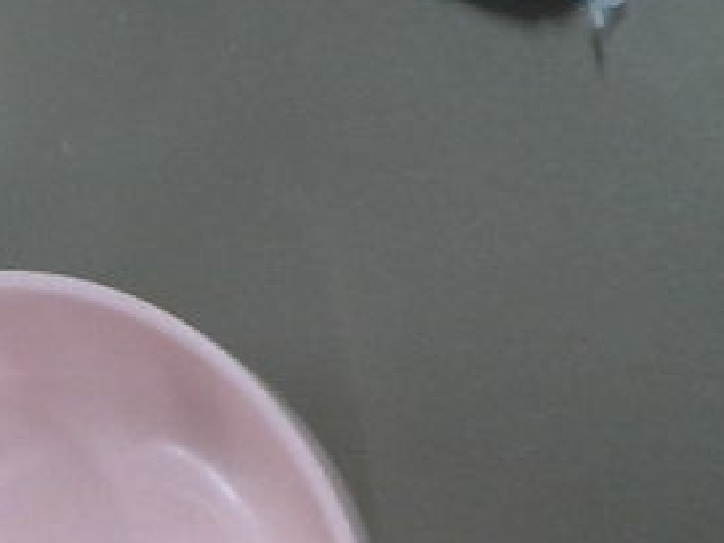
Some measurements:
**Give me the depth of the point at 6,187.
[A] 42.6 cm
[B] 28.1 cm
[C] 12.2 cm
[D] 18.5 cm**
[B]

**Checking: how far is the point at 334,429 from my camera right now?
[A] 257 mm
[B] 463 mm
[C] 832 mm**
[A]

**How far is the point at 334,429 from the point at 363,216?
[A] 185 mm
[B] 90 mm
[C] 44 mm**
[C]

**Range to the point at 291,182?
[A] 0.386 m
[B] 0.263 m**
[B]

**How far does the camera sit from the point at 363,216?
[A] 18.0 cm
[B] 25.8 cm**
[B]

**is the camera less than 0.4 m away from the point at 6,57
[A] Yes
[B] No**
[A]

